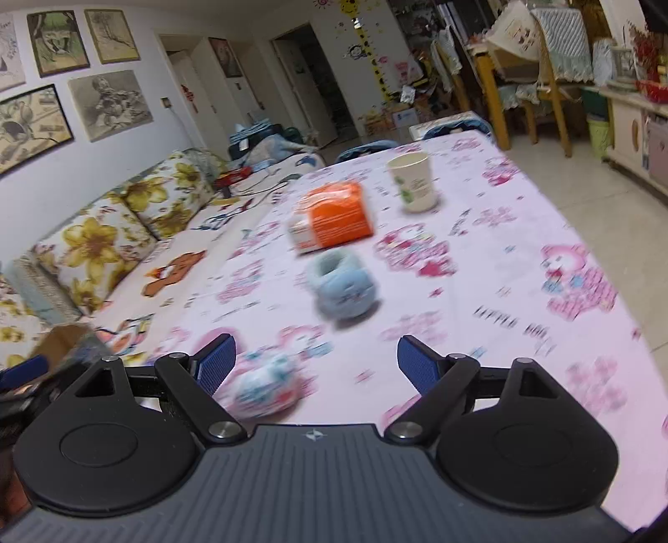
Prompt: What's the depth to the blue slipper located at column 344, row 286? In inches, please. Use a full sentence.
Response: The blue slipper located at column 344, row 286 sits 8.8 inches from the camera.

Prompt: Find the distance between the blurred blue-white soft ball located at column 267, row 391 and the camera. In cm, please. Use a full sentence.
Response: The blurred blue-white soft ball located at column 267, row 391 sits 17.3 centimetres from the camera.

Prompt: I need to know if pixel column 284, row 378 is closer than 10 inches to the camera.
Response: yes

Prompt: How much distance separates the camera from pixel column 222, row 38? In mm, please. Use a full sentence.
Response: The depth of pixel column 222, row 38 is 2416 millimetres.

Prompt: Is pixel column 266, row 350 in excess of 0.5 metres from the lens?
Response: no

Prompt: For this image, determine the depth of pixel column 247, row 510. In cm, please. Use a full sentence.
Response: Pixel column 247, row 510 lies at roughly 3.5 centimetres from the camera.

